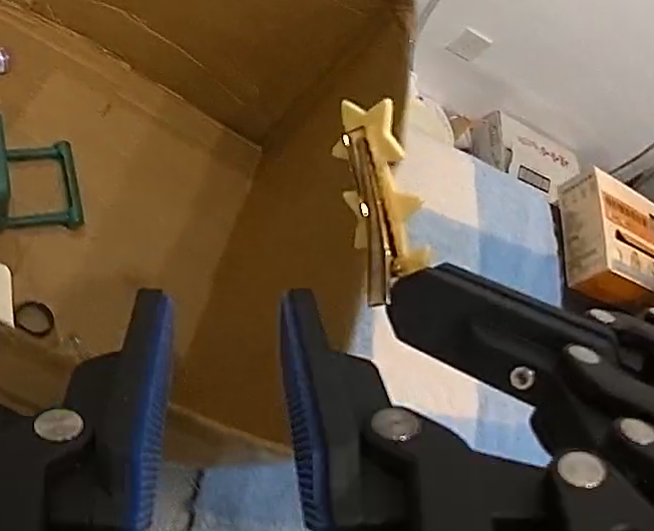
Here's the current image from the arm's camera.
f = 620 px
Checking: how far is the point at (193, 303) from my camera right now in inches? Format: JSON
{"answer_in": 17.0}
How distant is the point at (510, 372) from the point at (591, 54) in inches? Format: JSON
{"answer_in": 62.7}
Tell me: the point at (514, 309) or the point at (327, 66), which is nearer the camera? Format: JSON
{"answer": "point at (514, 309)"}
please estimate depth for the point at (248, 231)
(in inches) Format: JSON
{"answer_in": 17.1}
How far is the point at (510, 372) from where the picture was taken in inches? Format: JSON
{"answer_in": 5.0}
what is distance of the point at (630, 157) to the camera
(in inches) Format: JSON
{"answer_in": 73.4}
